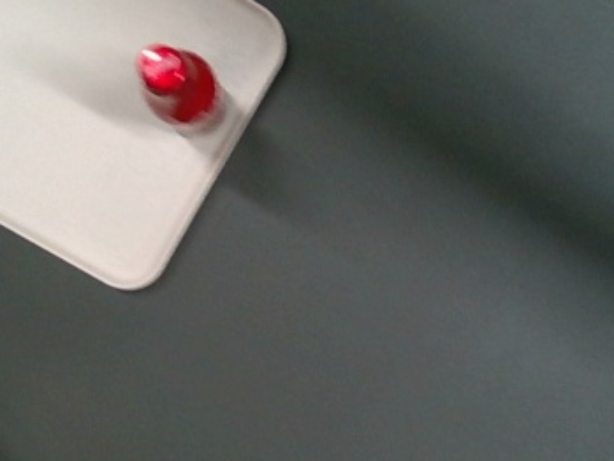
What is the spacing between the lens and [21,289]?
1.902 feet

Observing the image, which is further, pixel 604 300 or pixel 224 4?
pixel 604 300

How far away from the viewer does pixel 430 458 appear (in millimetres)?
612

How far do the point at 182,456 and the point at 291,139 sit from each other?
0.975ft

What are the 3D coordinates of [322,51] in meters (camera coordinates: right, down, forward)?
(0.013, -0.152, 0.587)

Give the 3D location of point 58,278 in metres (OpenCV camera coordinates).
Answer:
(-0.214, 0.042, 0.581)

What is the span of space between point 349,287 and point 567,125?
0.241m

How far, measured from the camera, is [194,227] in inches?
23.13

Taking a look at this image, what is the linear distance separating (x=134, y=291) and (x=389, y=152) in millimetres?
252

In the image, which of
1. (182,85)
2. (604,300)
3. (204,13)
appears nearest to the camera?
(182,85)

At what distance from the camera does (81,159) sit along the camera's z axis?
1.893 ft

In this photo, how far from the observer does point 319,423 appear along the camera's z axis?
1.981 ft

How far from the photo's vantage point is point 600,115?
1.994 ft

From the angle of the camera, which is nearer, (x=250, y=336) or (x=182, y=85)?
(x=182, y=85)

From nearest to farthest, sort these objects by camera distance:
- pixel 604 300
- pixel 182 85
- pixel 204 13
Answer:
pixel 182 85 < pixel 204 13 < pixel 604 300

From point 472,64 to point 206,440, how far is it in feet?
1.333

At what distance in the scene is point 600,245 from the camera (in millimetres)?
614

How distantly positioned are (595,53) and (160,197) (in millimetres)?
401

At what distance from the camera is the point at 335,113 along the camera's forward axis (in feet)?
1.938

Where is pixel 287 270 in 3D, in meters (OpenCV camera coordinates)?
(-0.017, 0.035, 0.595)

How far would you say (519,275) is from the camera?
61.0 centimetres

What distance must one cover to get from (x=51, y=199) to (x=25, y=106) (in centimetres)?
8.0
